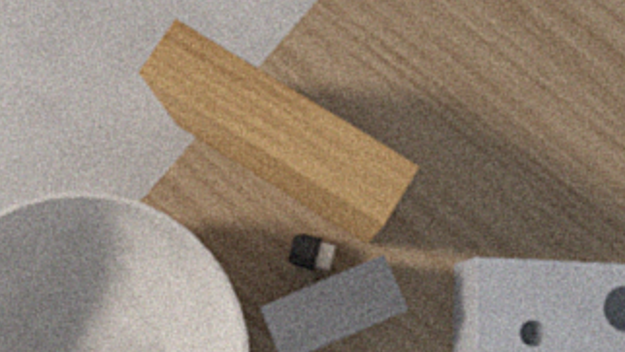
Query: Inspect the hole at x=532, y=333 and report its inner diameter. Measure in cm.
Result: 1.5 cm
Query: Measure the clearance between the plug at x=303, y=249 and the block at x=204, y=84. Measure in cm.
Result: 1.3 cm
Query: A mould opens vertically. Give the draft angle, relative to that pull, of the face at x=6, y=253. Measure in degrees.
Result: 31 degrees
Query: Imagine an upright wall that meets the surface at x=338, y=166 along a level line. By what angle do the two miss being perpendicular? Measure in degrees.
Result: 0 degrees
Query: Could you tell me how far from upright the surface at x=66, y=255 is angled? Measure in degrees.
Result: 47 degrees
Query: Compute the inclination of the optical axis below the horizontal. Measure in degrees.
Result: 80 degrees
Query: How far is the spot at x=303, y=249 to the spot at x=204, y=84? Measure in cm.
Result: 13.5 cm
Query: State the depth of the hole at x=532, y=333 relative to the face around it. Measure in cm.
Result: 2.0 cm
